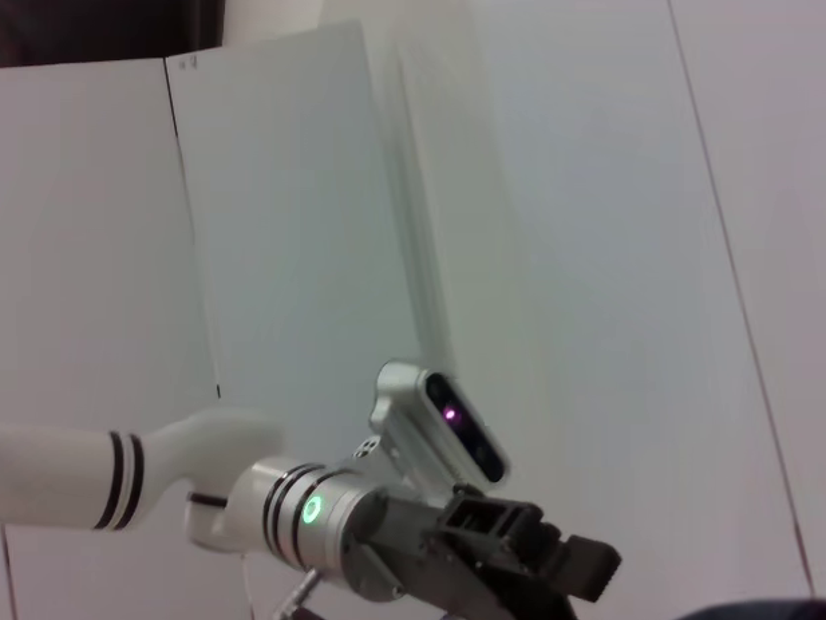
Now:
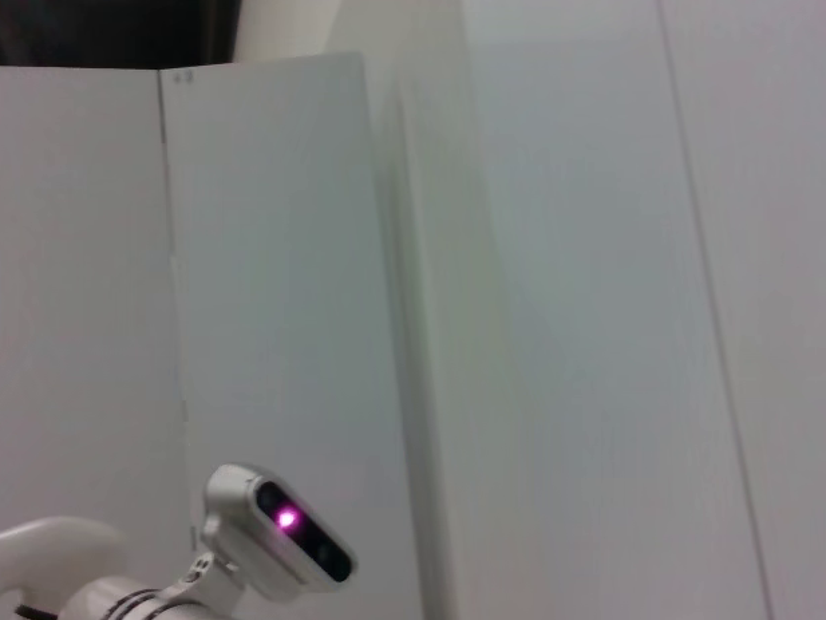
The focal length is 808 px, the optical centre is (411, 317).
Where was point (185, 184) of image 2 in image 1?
[199, 164]
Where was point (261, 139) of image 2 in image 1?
[269, 115]
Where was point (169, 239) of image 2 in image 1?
[189, 219]
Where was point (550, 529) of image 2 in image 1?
[581, 454]
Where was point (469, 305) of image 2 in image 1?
[485, 256]
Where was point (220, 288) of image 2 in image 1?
[242, 262]
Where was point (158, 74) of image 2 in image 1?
[164, 62]
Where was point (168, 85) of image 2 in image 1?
[173, 70]
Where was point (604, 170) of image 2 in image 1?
[609, 109]
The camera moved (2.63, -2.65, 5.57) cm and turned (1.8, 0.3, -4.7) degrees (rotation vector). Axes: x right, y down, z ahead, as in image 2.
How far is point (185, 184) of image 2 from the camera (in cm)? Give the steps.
Match in image 1: (199, 164)
Lens distortion: small
Without the rotation = (199, 164) rotated by (-1.8, -0.3, 4.7) degrees = (208, 173)
Parallax in x = 208 - 185 = 23 px
Pixels from centre = 208 - 411 = -203 px
Depth = (focal length * move right - pixels from centre * move ahead) / parallax = (808 * 2.63 - (-203) * 5.57) / 23 = (2125.04 - (-1130.71)) / 23 = 3255.75 / 23 = 141.6 cm
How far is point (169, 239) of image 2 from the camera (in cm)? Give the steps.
Match in image 1: (189, 219)
Lens distortion: small
Without the rotation = (189, 219) rotated by (-1.8, -0.3, 4.7) degrees = (193, 227)
Parallax in x = 193 - 169 = 24 px
Pixels from centre = 193 - 411 = -218 px
Depth = (focal length * move right - pixels from centre * move ahead) / parallax = (808 * 2.63 - (-218) * 5.57) / 24 = (2125.04 - (-1214.26)) / 24 = 3339.3 / 24 = 139.1 cm
